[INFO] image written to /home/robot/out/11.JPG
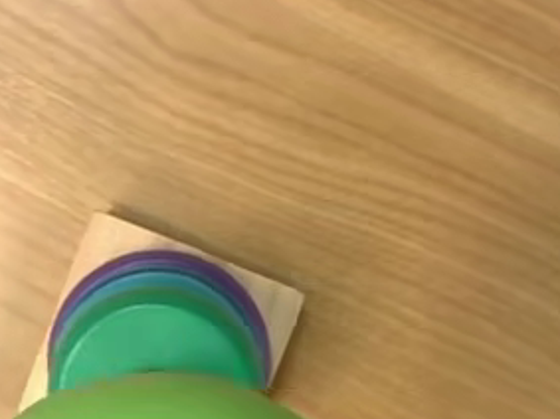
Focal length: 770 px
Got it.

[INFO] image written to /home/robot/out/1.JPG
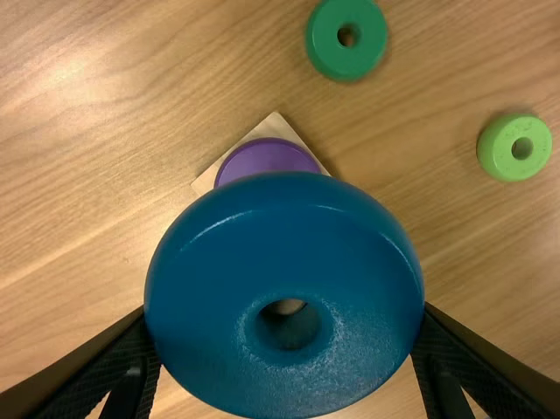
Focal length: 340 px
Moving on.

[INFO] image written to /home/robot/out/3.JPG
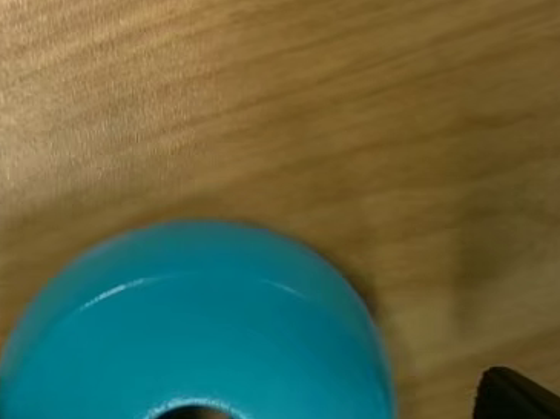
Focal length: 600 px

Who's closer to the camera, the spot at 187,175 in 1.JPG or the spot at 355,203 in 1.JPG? the spot at 355,203 in 1.JPG
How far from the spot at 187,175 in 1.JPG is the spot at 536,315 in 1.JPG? 341 mm
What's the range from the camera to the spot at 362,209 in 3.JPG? 101 mm
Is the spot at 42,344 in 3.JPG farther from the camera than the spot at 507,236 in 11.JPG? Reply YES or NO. NO
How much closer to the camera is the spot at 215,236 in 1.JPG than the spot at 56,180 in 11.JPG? 223 mm
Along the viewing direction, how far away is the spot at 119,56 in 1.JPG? 242 mm
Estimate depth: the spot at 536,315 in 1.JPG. 318 mm
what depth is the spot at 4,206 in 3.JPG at 93 mm
